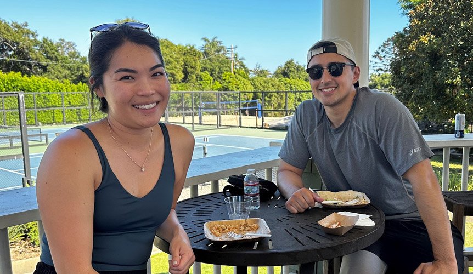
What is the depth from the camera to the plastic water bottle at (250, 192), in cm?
163.0
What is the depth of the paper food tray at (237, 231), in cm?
128.4
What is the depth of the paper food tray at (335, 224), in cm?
128.9
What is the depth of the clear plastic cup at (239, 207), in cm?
143.0
